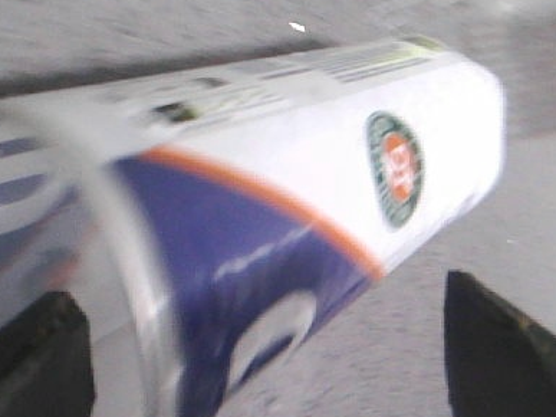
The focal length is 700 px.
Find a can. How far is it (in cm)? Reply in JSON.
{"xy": [213, 207], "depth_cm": 11.7}
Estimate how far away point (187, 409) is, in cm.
11.0
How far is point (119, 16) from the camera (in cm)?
21.1
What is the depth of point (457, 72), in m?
0.224
